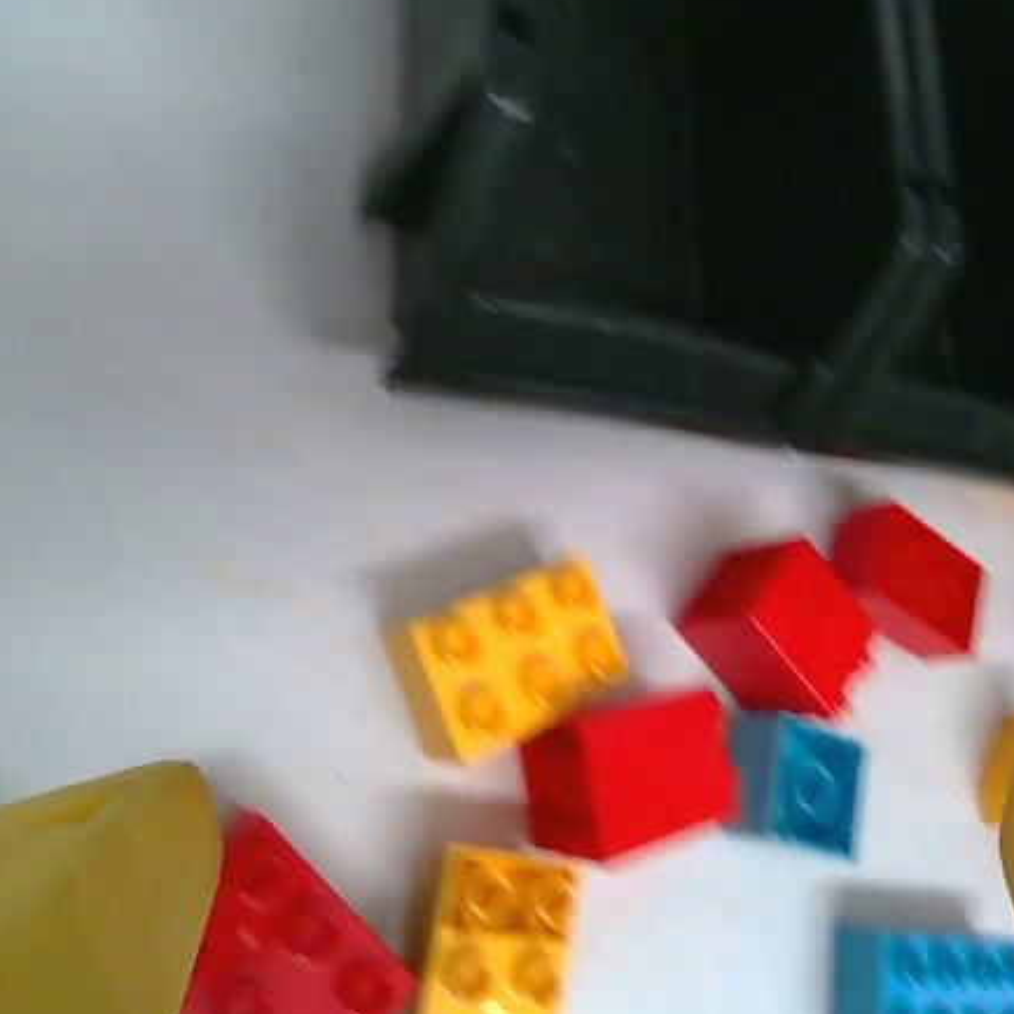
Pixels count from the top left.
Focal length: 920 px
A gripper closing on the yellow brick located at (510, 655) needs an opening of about 34mm.
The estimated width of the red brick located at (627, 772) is 32mm.
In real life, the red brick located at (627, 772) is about 48mm long.
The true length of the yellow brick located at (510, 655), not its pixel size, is 50mm.
